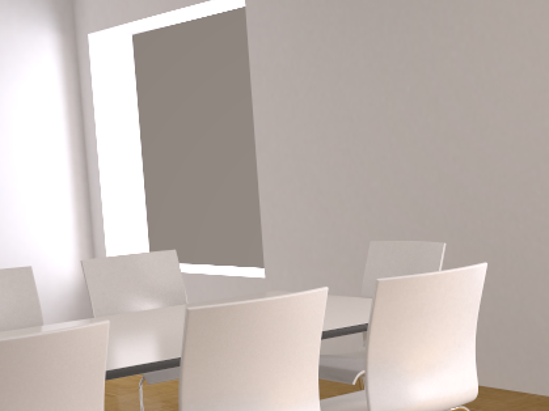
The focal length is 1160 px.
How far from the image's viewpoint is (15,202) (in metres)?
9.65

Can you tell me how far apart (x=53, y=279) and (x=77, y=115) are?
139 cm

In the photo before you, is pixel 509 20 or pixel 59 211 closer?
pixel 509 20

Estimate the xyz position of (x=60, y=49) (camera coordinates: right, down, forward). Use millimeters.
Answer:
(-1760, -1295, 9895)

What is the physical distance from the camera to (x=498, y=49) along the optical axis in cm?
601

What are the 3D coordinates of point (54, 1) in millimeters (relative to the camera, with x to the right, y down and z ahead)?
(-1805, -1679, 9869)

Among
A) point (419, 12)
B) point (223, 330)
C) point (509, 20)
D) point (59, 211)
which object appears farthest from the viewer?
point (59, 211)

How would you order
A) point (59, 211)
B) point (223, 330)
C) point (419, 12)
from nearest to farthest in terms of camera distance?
point (223, 330), point (419, 12), point (59, 211)

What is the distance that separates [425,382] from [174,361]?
793 millimetres

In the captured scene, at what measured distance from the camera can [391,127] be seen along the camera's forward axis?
6.76m

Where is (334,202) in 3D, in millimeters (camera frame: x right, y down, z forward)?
(379, -20, 7248)

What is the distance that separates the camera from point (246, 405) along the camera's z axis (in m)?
3.28

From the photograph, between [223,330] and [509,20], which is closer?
[223,330]

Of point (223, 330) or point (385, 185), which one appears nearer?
point (223, 330)

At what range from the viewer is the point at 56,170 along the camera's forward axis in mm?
9857

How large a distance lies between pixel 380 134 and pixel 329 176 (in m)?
0.57

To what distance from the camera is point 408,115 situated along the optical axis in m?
6.62

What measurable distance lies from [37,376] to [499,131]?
3709 mm

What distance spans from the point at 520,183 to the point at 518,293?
582mm

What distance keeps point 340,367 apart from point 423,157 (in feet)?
7.40

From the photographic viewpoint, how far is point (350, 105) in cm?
705

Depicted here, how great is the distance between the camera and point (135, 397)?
6777 mm

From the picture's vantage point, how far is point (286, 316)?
3.28 metres
